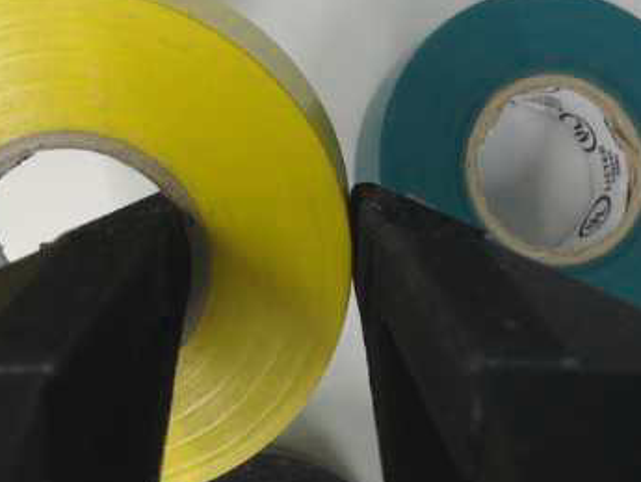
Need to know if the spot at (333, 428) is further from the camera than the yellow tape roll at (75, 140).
yep
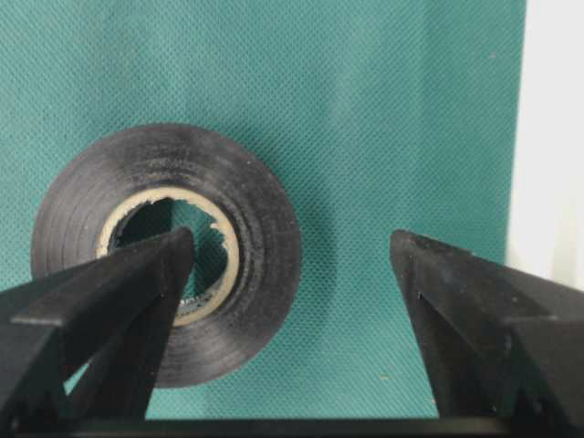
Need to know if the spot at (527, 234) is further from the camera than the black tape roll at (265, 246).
yep
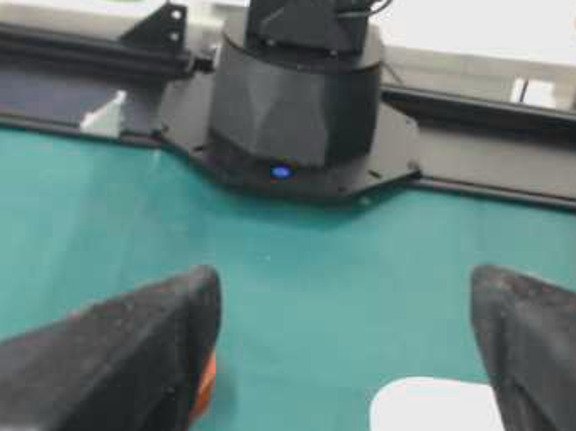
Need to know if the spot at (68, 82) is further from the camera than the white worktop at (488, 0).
nope
